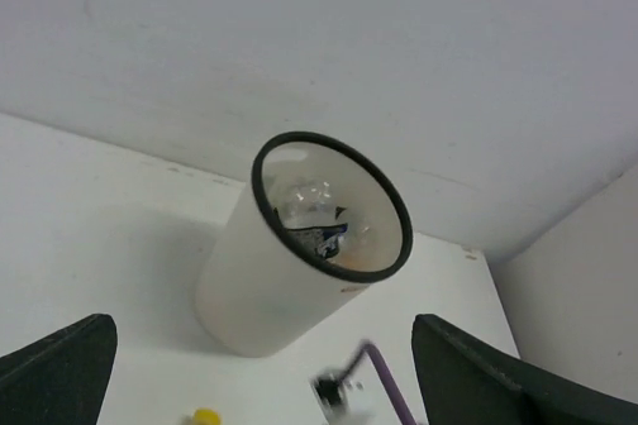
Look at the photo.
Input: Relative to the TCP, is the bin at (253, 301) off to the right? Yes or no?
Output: no
